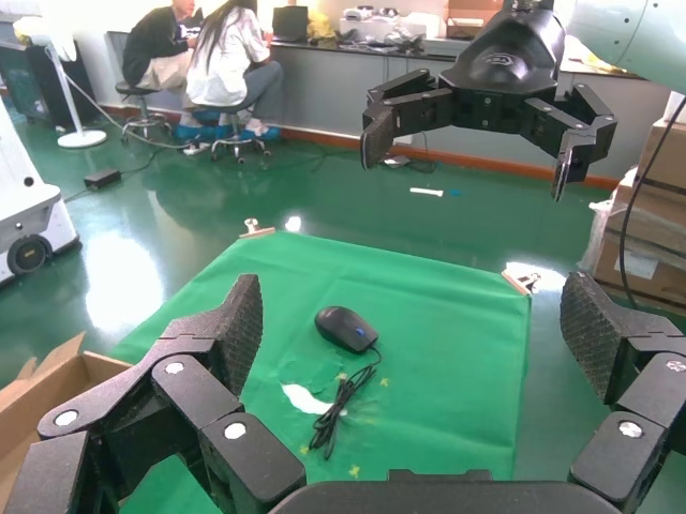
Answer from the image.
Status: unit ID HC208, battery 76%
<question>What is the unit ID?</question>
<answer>HC208</answer>
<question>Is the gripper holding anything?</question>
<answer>No, the gripper in the foreground is open and empty.</answer>
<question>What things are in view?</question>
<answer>Mouse, green cloth, robot grippers, cardboard boxes, stools, two people</answer>
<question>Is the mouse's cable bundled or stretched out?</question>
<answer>Bundled up</answer>
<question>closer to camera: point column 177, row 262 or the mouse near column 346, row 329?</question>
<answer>the mouse near column 346, row 329</answer>
